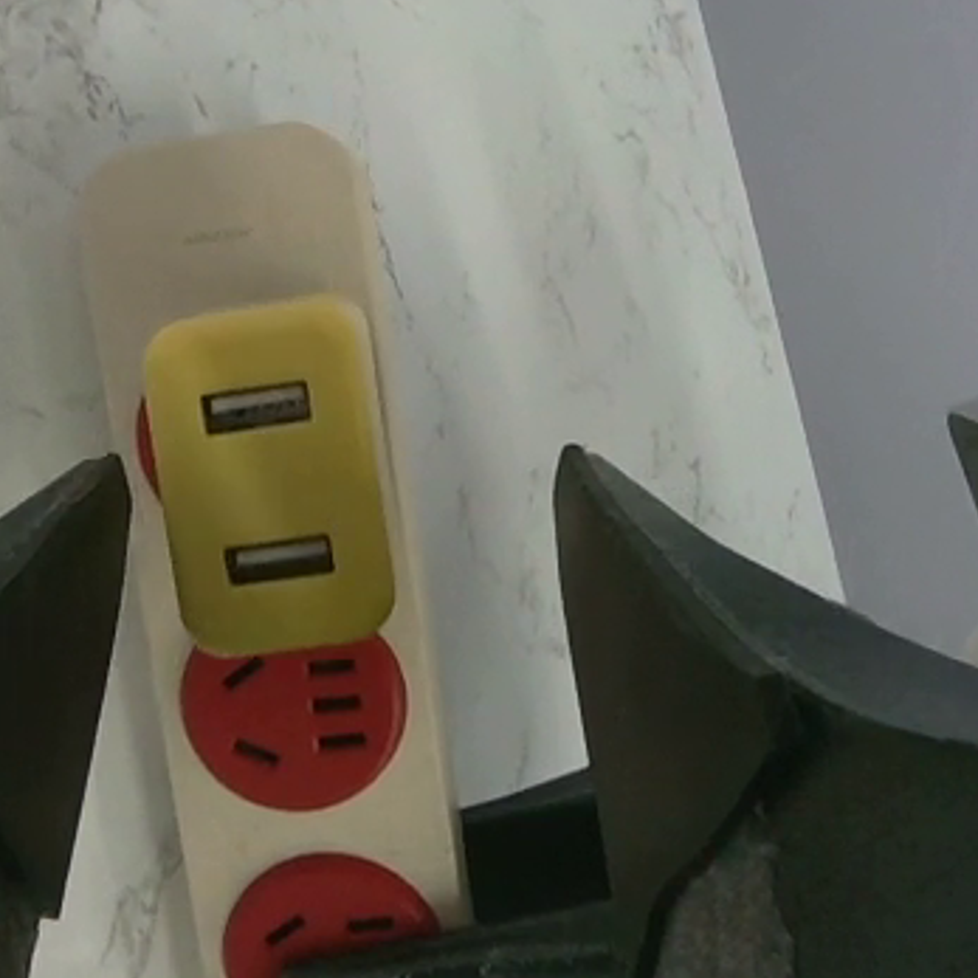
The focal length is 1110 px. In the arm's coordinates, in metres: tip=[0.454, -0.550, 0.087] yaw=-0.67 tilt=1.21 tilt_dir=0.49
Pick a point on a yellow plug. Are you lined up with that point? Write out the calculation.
Yellow plug: at (260, 393)
Where the gripper would land if it went straight down: (71, 493)
Gap right in the picture ≈ -0.019 m (measured in the arm's xy plane; from this camera angle, the point appears right of the landing spot)
Gap up in the picture ≈ 0.011 m
Picture right, in the arm's axes = (cos(yaw), sin(yaw)) = (cos(-0.67), sin(-0.67)) = (0.784, -0.621)
Picture up, in the arm's axes = (-sin(yaw), cos(yaw)) = (0.621, 0.784)
Move = gap right × picture right + gap up × picture up = -0.019 × (0.784, -0.621) + 0.011 × (0.621, 0.784) = (-0.008, 0.020) m
Target = tip + move = (0.454, -0.550) + (-0.008, 0.020) = (0.446, -0.530) m
Distance to move = √((-0.008)² + 0.020²) = 0.022 m
Lined up (within 0.02 m)? 0.022 ≥ 0.02, so no
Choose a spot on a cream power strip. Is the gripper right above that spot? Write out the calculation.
Cream power strip: at (229, 246)
Where the gripper would land if it went straight down: (71, 493)
Gap right in the picture ≈ -0.001 m
Gap up in the picture ≈ 0.036 m
Picture right, in the arm's axes = (cos(yaw), sin(yaw)) = (cos(-0.67), sin(-0.67)) = (0.784, -0.621)
Picture up, in the arm's axes = (-sin(yaw), cos(yaw)) = (0.621, 0.784)
Move = gap right × picture right + gap up × picture up = -0.001 × (0.784, -0.621) + 0.036 × (0.621, 0.784) = (0.022, 0.029) m
Target = tip + move = (0.454, -0.550) + (0.022, 0.029) = (0.476, -0.521) m
Distance to move = √(0.022² + 0.029²) = 0.036 m
Lined up (within 0.02 m)? 0.036 ≥ 0.02, so no
